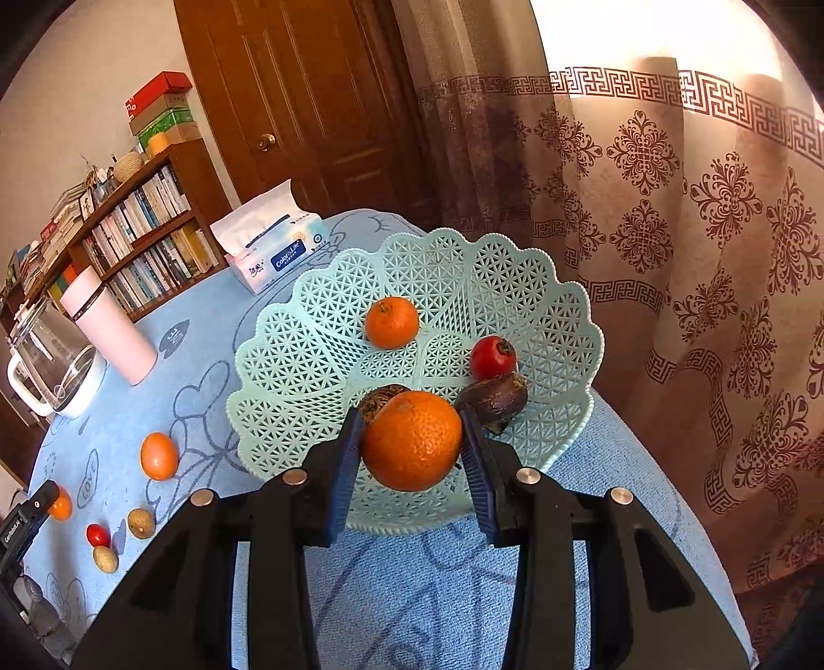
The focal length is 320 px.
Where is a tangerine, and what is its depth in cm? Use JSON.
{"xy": [410, 445], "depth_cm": 9.8}
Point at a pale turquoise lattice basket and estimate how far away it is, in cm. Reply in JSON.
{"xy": [307, 364], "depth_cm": 22.1}
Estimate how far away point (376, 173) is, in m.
1.12
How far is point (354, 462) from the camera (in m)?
0.10
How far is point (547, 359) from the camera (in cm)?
17.3
